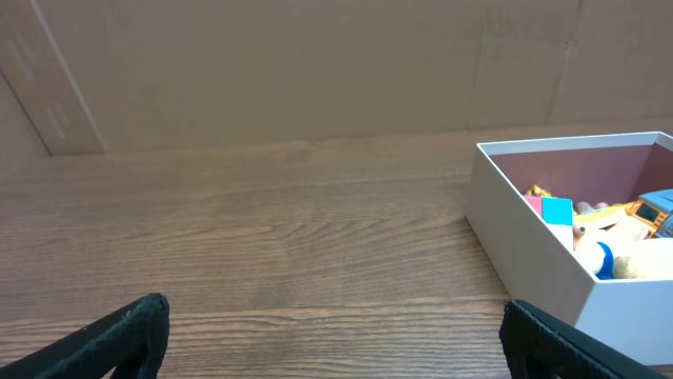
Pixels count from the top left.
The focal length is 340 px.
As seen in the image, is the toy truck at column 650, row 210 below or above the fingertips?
In the image, the toy truck at column 650, row 210 is above the fingertips.

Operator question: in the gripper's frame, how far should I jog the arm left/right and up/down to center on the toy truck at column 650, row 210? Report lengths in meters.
To center the toy truck at column 650, row 210 on the tool axis, the gripper moves 0.270 m to the right and 0.071 m down.

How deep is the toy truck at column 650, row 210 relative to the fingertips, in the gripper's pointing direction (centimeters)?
Around 18.4 cm to go.

